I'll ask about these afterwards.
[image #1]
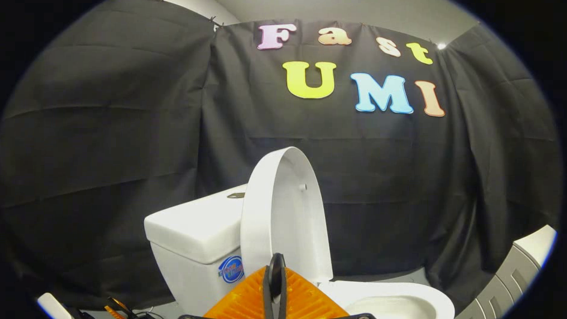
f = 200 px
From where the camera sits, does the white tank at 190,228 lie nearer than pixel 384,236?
yes
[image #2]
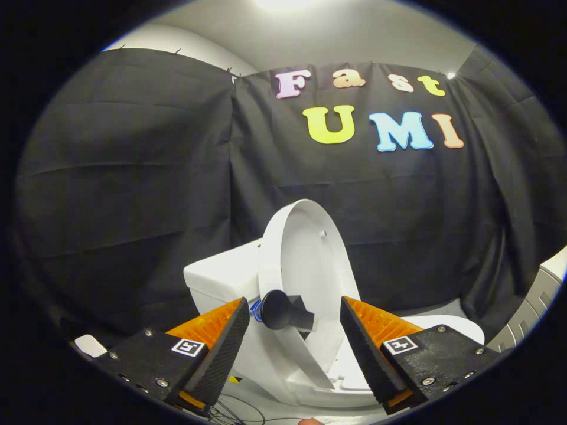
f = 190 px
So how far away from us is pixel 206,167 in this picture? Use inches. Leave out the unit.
38.5
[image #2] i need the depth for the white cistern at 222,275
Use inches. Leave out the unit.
7.9
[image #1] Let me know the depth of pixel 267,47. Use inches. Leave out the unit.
49.3
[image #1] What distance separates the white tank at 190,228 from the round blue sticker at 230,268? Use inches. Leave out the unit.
2.5
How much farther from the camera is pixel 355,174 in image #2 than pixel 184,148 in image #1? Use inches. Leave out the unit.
6.3
